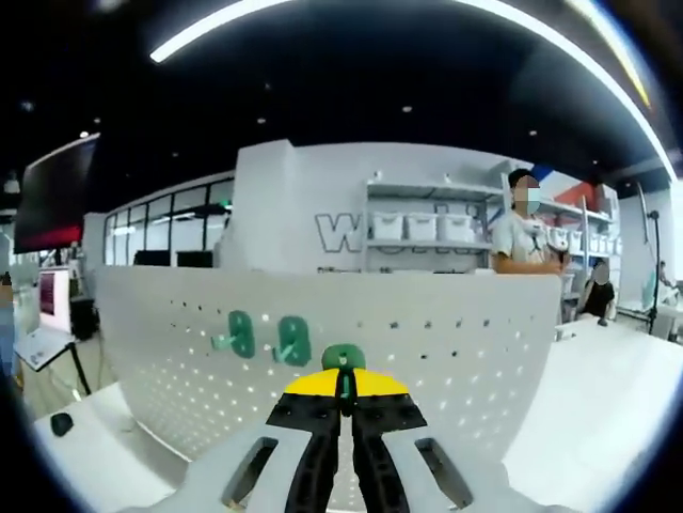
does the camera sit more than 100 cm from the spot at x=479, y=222 Yes.
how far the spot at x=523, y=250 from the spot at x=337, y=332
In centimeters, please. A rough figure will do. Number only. 134
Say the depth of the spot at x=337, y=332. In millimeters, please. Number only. 167
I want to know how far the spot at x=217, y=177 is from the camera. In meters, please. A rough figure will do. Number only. 3.29
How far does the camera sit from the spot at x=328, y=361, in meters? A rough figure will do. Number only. 0.12
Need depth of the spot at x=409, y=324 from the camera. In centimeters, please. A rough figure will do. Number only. 16
